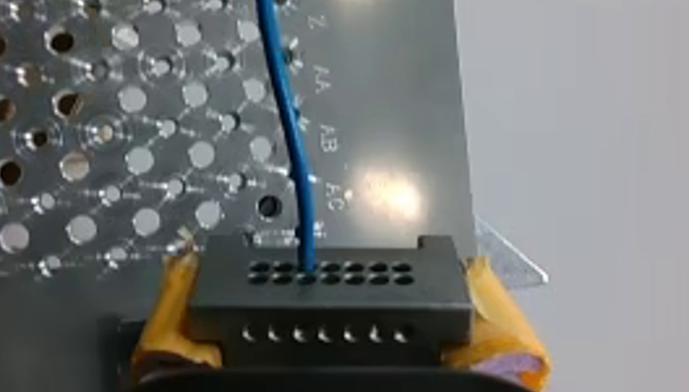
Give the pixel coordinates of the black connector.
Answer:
(330, 291)

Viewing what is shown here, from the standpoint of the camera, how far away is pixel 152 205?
25.0cm

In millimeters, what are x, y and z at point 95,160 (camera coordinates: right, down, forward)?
(-79, -11, 246)

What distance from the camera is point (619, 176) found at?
31.1 centimetres

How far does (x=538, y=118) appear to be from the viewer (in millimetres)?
299

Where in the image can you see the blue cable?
[277,74]

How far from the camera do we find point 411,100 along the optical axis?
0.270 metres

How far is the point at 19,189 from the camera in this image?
0.241m

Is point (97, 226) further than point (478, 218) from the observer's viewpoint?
No

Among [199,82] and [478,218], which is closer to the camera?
[199,82]

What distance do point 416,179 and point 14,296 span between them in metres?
0.135

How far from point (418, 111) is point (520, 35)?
5.5cm

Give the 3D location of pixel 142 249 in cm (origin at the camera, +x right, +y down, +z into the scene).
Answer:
(-6.5, 1.7, 25.0)

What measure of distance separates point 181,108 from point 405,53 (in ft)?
0.258

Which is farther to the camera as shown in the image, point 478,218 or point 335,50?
point 478,218

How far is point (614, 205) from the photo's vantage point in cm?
31.1

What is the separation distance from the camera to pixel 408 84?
0.270m

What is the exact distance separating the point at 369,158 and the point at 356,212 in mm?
19

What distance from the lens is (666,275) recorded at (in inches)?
12.66
